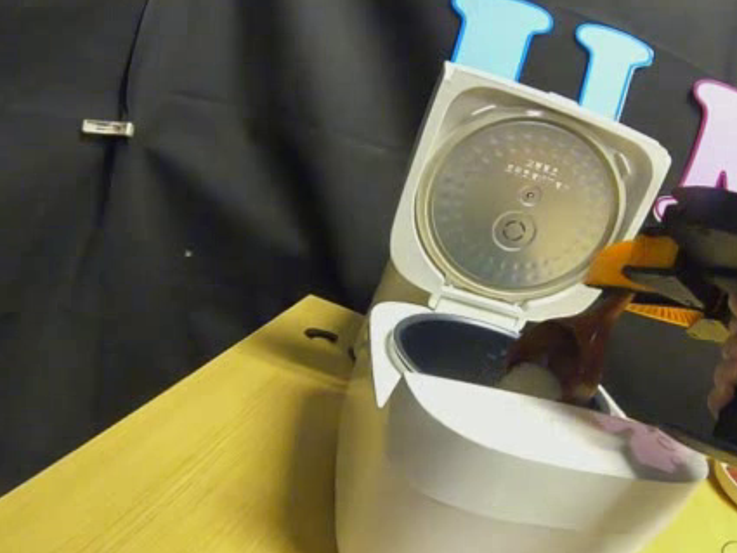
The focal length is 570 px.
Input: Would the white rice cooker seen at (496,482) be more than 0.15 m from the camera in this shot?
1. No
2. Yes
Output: 2. Yes
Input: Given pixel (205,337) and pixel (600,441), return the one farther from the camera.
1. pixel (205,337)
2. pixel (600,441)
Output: 1. pixel (205,337)
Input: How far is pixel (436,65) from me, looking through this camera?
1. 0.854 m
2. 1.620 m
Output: 1. 0.854 m
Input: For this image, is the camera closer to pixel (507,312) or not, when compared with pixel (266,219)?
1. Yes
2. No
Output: 1. Yes
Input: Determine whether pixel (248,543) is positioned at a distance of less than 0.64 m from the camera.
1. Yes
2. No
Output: 1. Yes
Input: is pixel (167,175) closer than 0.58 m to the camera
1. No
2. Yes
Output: 1. No
